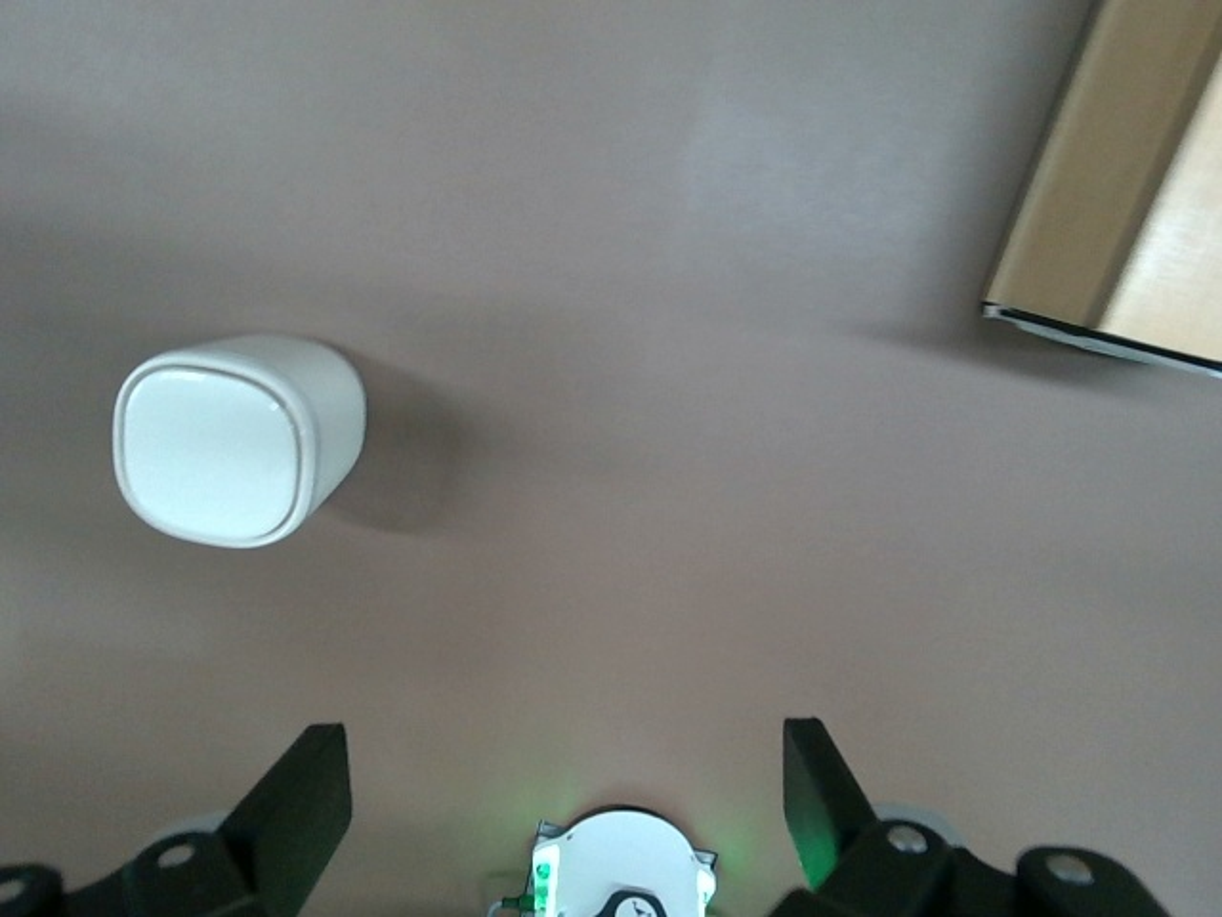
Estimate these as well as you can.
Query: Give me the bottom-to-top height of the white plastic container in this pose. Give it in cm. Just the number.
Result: 14
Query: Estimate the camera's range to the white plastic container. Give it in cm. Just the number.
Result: 48
